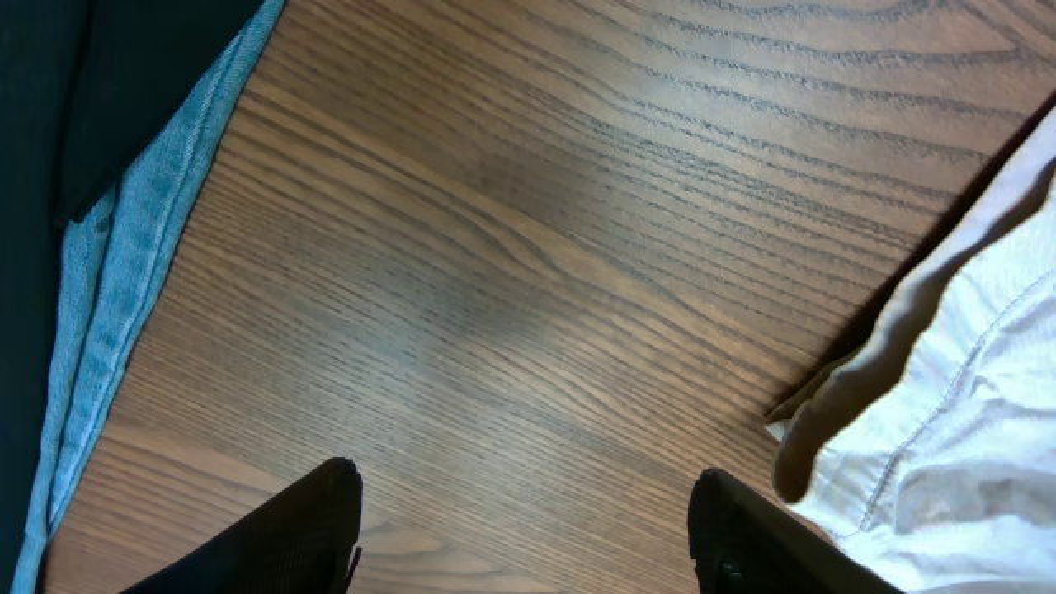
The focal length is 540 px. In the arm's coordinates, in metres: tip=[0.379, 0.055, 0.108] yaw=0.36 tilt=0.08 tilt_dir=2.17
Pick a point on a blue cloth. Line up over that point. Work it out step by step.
Blue cloth: at (119, 246)
Going straight down, the gripper lands at: (534, 276)
Offset right in the image ≈ -0.154 m
Offset up in the image ≈ 0.010 m
Image right, in the arm's axes = (cos(yaw), sin(yaw)) = (cos(0.36), sin(0.36)) = (0.936, 0.352)
Image up, in the arm's axes = (-sin(yaw), cos(yaw)) = (-0.352, 0.936)
Move = offset right * image right + offset up * image up = -0.154 * (0.936, 0.352) + 0.010 * (-0.352, 0.936) = (-0.148, -0.045) m
New position = tip + move = (0.379, 0.055) + (-0.148, -0.045) = (0.231, 0.010) m
Length of the move = sqrt((-0.148)^2 + (-0.045)^2) = 0.155 m
Lined up before moving (within 0.02 m)? 0.155 >= 0.02, so no
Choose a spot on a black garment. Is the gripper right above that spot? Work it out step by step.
Black garment: at (104, 58)
Going straight down, the gripper lands at: (534, 276)
Offset right in the image ≈ -0.134 m
Offset up in the image ≈ 0.073 m
Image right, in the arm's axes = (cos(yaw), sin(yaw)) = (cos(0.36), sin(0.36)) = (0.936, 0.352)
Image up, in the arm's axes = (-sin(yaw), cos(yaw)) = (-0.352, 0.936)
Move = offset right * image right + offset up * image up = -0.134 * (0.936, 0.352) + 0.073 * (-0.352, 0.936) = (-0.151, 0.021) m
New position = tip + move = (0.379, 0.055) + (-0.151, 0.021) = (0.228, 0.076) m
Length of the move = sqrt((-0.151)^2 + 0.021^2) = 0.152 m
Lined up (within 0.02 m)? 0.152 >= 0.02, so no
